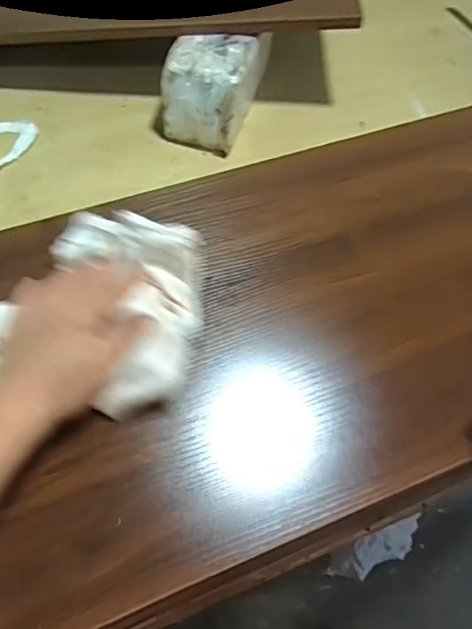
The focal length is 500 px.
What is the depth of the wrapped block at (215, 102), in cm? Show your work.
Endpoints: (222, 34), (223, 156)
Actual size: about 16.6 cm
Size in the image = sqrt((223 - 222)^2 + (156 - 34)^2) = 122 px
Depth = focal length * actual size / size in the image = 500 * 16.6 / 122 = 68.0 cm
